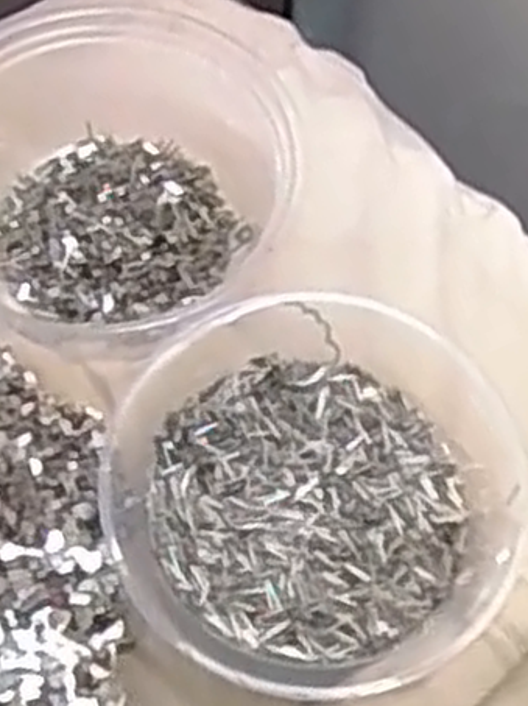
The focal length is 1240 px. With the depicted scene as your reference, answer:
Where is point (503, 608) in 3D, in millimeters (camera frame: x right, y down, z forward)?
(66, 70, 352)

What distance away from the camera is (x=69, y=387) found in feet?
1.430

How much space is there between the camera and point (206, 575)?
369 mm

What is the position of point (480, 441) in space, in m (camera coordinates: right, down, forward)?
(0.069, 0.028, 0.402)

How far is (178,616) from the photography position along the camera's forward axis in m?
0.364

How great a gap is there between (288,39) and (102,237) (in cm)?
14.6

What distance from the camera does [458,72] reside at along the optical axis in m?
0.692

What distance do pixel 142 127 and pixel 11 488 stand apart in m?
0.157

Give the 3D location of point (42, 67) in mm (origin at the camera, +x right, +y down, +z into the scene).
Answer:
(-83, -107, 457)

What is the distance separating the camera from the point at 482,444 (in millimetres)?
402

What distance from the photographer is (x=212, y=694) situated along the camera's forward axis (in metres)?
0.375

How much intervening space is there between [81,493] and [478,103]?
1.277 ft

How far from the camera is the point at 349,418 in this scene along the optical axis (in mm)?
398

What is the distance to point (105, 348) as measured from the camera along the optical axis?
440 millimetres

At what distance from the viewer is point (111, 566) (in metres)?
0.392

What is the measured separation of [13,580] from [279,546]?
86 mm
